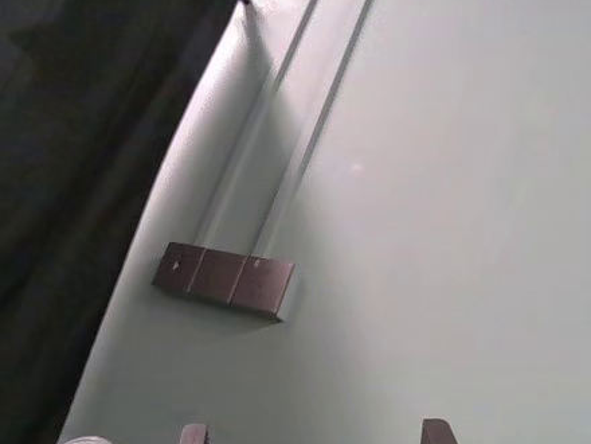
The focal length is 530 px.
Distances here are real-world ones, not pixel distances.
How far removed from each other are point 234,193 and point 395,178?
31.2 cm

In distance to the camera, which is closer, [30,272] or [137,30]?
[30,272]

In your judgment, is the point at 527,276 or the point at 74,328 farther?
the point at 74,328

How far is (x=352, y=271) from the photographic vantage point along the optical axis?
81.9cm

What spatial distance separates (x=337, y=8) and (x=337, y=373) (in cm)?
75.4

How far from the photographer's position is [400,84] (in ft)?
3.14

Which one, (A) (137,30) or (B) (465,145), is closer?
(B) (465,145)

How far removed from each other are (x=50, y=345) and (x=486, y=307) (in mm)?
678

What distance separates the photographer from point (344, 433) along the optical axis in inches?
27.90

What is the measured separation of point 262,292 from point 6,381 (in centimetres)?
42.3

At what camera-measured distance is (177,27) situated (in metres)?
1.10

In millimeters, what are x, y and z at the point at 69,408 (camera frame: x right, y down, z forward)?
(-389, 320, 882)

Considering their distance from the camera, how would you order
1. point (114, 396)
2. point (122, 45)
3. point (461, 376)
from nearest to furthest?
point (461, 376) → point (114, 396) → point (122, 45)

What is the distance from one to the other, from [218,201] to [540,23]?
64.1 cm

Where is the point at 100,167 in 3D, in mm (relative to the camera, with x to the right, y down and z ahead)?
(-350, -97, 940)

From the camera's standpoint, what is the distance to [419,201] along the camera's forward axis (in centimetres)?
83.4

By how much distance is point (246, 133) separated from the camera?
1081 mm

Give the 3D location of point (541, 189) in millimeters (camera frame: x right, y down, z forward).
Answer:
(353, -47, 770)

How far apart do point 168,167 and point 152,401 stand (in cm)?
45.3

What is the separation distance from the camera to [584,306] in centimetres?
67.4

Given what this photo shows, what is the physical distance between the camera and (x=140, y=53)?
1.01 meters

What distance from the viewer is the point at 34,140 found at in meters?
0.84

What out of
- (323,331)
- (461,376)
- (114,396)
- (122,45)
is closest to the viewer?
(461,376)
